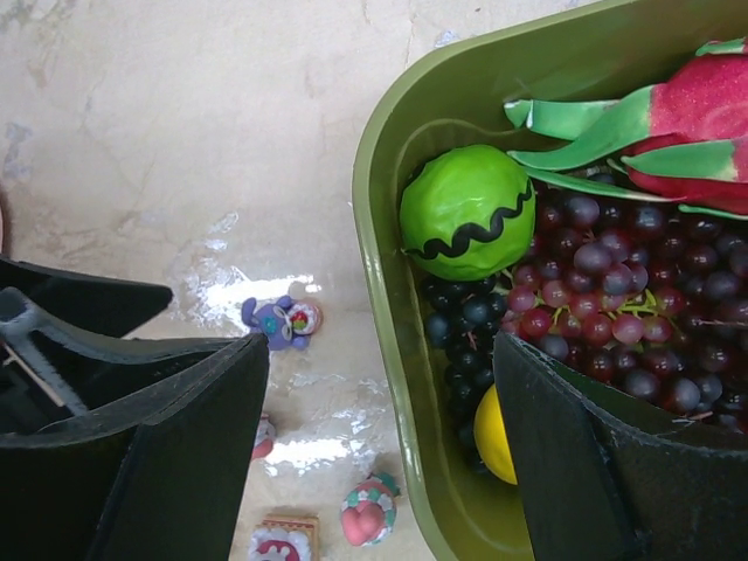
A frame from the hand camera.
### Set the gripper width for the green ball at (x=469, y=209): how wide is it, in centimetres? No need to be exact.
8 cm

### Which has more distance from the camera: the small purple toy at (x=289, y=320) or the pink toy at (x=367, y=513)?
The small purple toy

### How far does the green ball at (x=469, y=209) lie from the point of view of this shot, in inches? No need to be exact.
10 in

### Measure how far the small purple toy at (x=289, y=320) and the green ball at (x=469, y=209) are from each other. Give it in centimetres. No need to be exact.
19 cm

